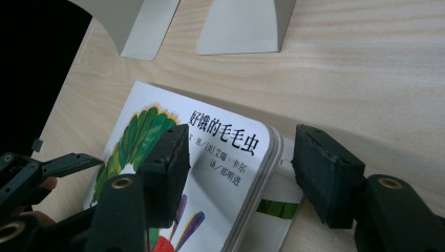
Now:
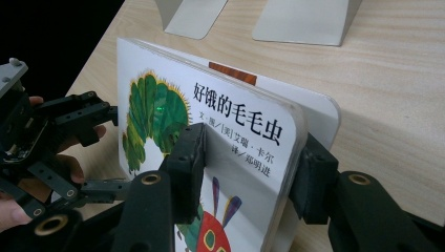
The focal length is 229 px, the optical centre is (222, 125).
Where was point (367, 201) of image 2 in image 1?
on the gripper
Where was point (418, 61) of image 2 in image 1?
[358, 60]
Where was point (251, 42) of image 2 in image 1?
[196, 58]
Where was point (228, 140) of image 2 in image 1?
moved
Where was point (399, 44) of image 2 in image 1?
[337, 42]
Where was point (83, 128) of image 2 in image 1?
moved
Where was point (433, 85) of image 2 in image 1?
[376, 87]
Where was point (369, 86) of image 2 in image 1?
[312, 95]
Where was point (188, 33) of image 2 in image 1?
[140, 55]
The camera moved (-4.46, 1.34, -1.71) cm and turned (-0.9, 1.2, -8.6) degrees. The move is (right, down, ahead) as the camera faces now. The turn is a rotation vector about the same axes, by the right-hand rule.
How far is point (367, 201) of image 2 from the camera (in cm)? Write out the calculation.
In image 1: it moves with the camera, so can't triangulate
Estimated depth ~ 5.9 cm
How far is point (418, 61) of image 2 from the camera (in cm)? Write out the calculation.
In image 1: (358, 60)
Lens distortion: small
Without the rotation = (358, 60) rotated by (0.9, -1.2, 8.6) degrees = (360, 78)
Parallax in x = 360 - 418 = -58 px
Pixels from centre = 360 - 222 = 138 px
Depth = (focal length * move right - pixels from centre * move ahead) / parallax = (229 * (-4.46) - 138 * (-1.71)) / (-58) = (-1021.34 - (-235.98)) / (-58) = -785.36 / (-58) = 13.5 cm
